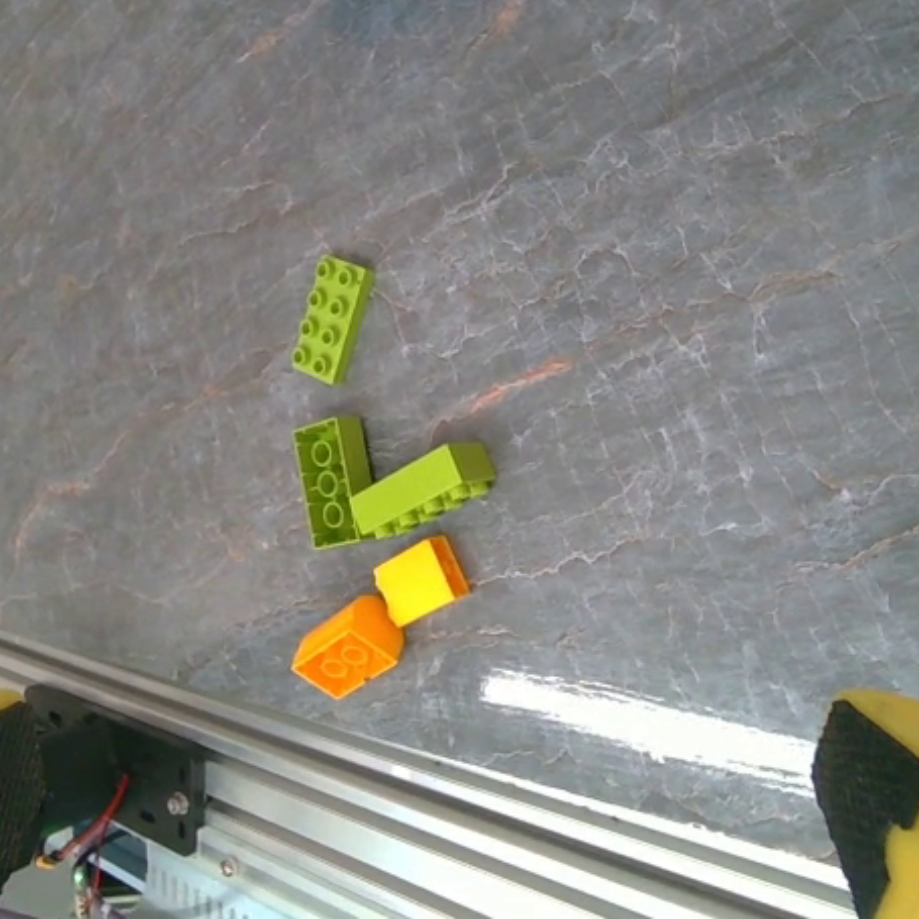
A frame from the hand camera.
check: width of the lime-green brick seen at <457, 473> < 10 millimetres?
Nope
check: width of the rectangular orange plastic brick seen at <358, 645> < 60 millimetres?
Yep
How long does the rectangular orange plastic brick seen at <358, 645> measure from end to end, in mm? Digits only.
56
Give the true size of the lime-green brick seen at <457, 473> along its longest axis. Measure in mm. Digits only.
72
